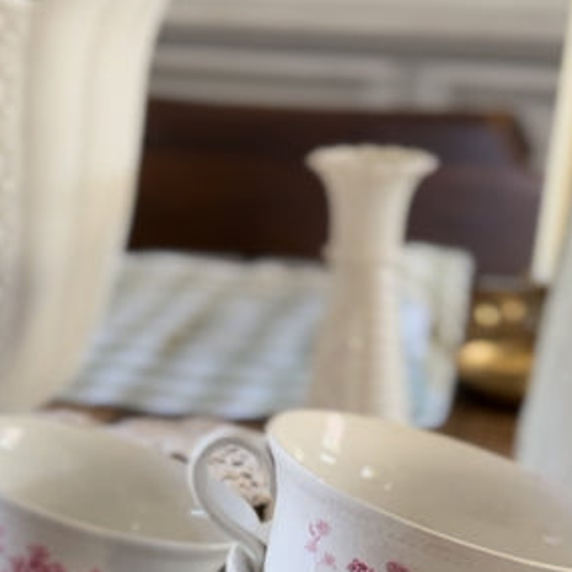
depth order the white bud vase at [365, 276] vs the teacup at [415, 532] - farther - The white bud vase
